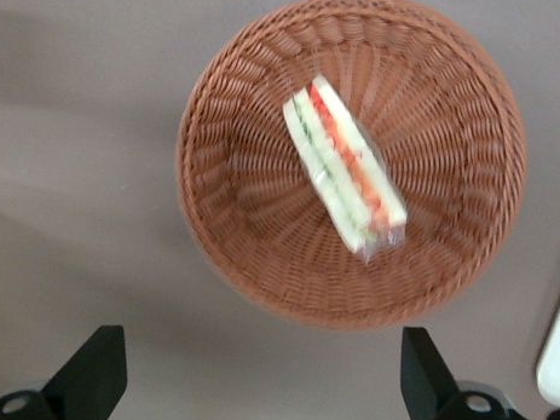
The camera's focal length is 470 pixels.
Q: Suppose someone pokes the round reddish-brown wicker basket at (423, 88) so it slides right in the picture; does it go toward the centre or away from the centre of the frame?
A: Away from the centre
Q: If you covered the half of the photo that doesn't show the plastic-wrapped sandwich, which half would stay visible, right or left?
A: Right
